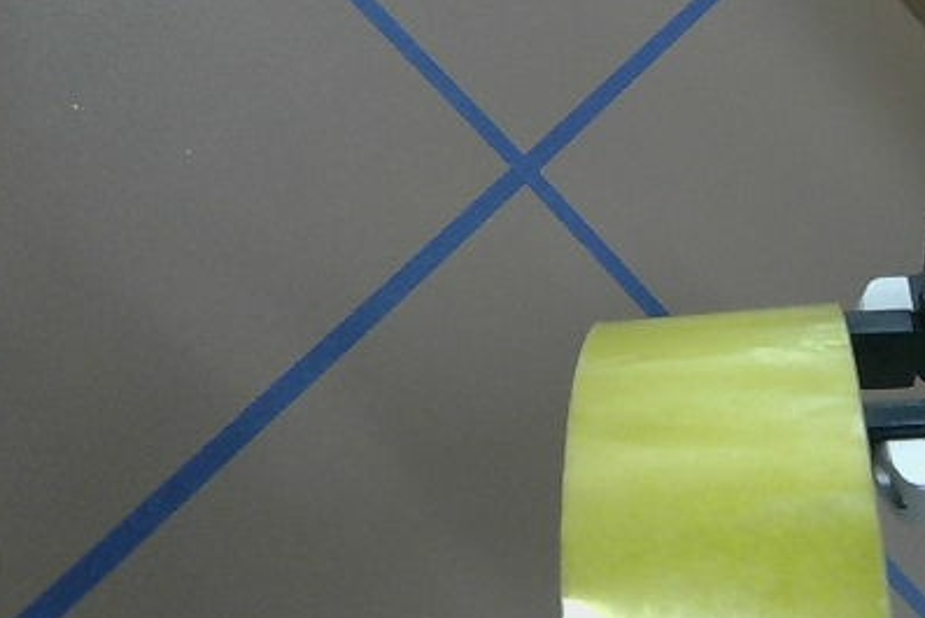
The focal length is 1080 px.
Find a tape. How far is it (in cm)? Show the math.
Location: (728, 609)
Edges: (563, 547), (876, 523)
Size in the image = √((876 - 563)² + (547 - 523)²) = 314 px
Actual size ≈ 5.1 cm
Distance = focal length × actual size / size in the image = 1080 × 5.1 / 314 = 17.5 cm
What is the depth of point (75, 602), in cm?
35.8
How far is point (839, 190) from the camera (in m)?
0.602
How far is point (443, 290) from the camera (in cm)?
46.3
